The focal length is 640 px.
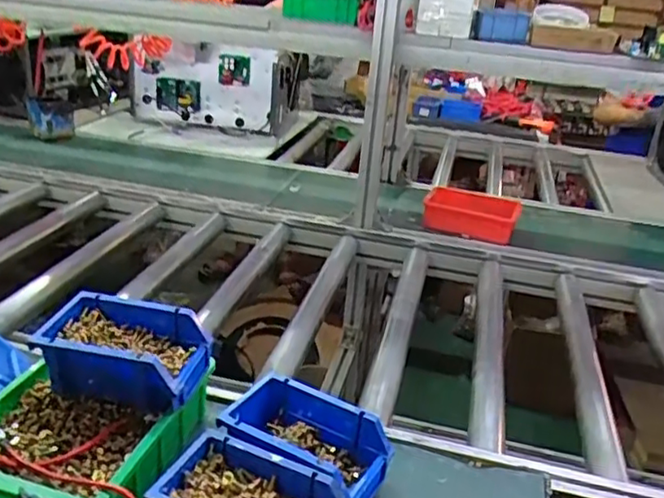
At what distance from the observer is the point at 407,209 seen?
142.5 centimetres

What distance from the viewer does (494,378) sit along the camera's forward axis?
97.5 centimetres

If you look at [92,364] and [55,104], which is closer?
[92,364]

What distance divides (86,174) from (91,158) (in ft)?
0.23

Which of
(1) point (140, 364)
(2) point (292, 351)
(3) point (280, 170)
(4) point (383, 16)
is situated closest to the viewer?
(1) point (140, 364)

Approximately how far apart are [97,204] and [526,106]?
56.62 inches

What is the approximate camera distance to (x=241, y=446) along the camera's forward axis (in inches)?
24.52

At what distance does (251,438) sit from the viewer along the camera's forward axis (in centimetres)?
63.1

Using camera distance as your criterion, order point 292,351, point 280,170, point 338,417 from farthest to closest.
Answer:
point 280,170 → point 292,351 → point 338,417

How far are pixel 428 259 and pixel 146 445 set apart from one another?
0.81 meters

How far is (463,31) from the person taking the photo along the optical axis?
112.5cm

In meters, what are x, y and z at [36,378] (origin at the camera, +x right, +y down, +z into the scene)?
(-0.315, 0.138, 0.683)

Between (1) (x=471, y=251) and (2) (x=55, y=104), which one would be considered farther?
(2) (x=55, y=104)

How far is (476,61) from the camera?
3.961ft

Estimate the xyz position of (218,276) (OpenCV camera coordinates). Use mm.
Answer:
(-425, 102, 2399)

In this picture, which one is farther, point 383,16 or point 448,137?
point 448,137

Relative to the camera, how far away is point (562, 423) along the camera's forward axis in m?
1.88

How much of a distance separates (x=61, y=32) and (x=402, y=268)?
44.87 inches

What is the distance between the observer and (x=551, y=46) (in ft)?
3.94

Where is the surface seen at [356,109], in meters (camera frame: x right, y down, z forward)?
(0.076, -0.440, 2.024)

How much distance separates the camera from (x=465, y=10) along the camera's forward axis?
43.01 inches

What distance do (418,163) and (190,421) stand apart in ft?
4.90

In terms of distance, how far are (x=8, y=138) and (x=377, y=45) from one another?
96.7 cm
